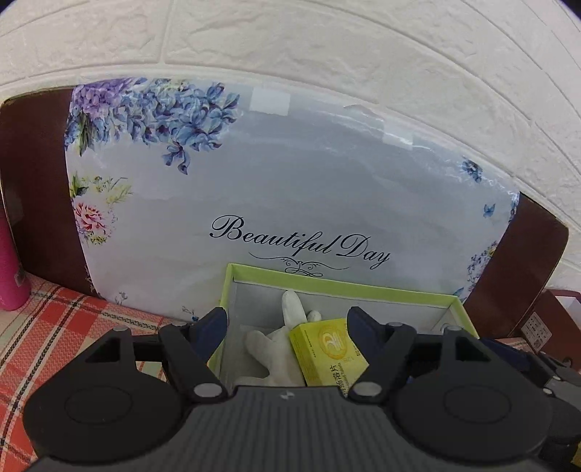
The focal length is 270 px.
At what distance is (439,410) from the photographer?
46 mm

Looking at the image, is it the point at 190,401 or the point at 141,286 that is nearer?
the point at 190,401

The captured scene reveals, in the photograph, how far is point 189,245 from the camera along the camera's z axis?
23.9 centimetres

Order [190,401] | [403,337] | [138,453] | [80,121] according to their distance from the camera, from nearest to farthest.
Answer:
[138,453] < [190,401] < [403,337] < [80,121]

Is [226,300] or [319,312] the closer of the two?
[226,300]

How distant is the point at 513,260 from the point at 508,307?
10.8cm

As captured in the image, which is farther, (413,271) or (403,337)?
(413,271)

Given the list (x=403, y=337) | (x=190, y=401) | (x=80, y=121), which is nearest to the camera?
(x=190, y=401)

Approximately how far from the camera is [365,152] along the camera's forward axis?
199 millimetres

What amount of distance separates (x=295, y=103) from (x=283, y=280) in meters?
0.161

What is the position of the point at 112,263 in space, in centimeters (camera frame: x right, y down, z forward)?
(-18.8, 1.9, 24.8)

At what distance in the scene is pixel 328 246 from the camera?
0.801ft

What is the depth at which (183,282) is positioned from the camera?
10.45 inches

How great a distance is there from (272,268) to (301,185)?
86 millimetres

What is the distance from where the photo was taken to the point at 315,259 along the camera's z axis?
252 mm

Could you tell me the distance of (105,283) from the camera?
0.266 m

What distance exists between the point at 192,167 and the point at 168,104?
55 mm

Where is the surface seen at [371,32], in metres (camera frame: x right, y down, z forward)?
(0.070, -0.176, 0.162)

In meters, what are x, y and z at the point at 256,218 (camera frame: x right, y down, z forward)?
(-0.025, -0.023, 0.227)

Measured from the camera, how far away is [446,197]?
22.0 cm

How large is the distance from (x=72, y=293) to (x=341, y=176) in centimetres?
35.0

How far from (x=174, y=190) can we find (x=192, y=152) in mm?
37

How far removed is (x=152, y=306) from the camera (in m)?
0.287
